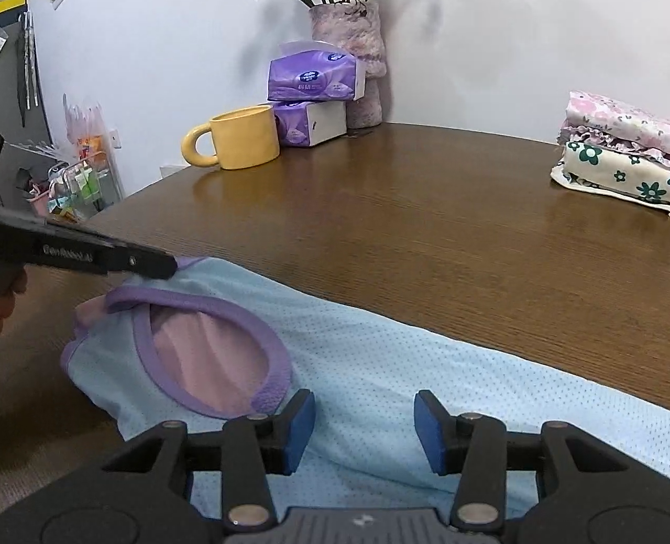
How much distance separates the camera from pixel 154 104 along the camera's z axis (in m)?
1.17

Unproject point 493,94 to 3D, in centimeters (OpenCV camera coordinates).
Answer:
(26.9, -31.7, 59.4)

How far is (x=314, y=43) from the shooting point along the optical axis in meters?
0.54

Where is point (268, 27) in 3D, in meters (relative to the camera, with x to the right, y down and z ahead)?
(-0.164, -0.578, 0.783)

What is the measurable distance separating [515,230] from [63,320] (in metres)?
0.39

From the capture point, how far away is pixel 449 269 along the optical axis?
0.26 meters

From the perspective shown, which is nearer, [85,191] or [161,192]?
[161,192]

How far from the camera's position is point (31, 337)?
0.25m

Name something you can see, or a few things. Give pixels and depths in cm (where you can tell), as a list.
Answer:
- round wooden table [443, 224]: 32.2 cm
- light-blue mesh shirt [391, 371]

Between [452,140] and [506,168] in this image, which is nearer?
[506,168]

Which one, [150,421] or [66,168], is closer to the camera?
[150,421]

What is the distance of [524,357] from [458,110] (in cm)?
58.8

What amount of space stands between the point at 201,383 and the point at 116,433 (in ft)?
0.18

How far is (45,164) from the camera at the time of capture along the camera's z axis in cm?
180.2

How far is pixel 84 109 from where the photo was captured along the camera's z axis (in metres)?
1.51

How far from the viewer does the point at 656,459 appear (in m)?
0.11

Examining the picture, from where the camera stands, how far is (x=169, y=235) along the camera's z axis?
373mm

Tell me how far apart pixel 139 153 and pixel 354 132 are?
1105 millimetres
